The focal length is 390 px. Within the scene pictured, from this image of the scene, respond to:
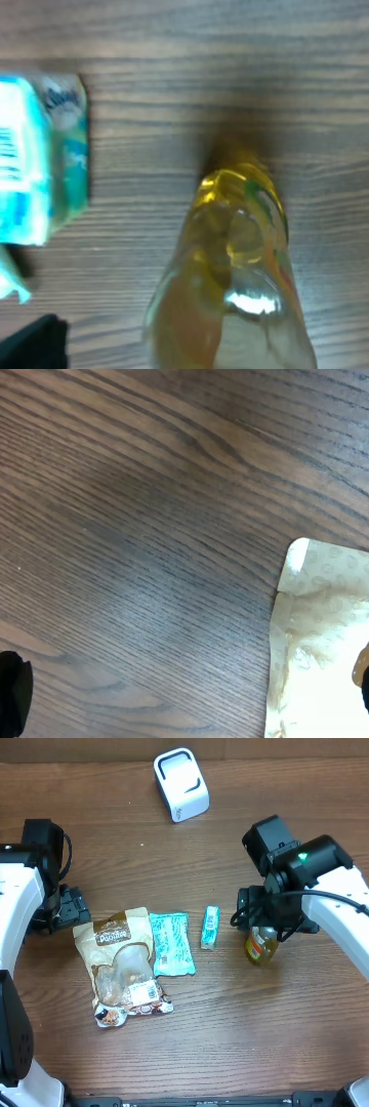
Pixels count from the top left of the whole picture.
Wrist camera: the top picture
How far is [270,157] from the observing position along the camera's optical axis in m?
0.21

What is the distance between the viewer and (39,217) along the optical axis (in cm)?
18.3

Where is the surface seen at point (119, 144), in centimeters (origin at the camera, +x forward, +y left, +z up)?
(21.9, 3.4, 2.2)

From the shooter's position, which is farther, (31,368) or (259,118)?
(259,118)

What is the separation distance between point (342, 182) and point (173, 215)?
0.317 feet

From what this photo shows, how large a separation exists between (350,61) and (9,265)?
21.5 centimetres

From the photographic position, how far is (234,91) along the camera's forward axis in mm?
200

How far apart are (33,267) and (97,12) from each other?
15.1 centimetres

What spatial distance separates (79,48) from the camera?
0.682 ft

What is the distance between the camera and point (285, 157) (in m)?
0.20

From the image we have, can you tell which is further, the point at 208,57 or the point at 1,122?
the point at 208,57

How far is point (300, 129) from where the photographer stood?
0.20 m

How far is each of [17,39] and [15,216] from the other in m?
0.09

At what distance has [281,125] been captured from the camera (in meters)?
0.20

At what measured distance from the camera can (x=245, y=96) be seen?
7.88 inches

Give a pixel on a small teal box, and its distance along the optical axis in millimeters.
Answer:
(15,161), 175 millimeters

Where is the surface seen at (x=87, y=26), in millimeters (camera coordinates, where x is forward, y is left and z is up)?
(204, 47, 78)

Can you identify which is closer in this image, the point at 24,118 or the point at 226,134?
the point at 24,118
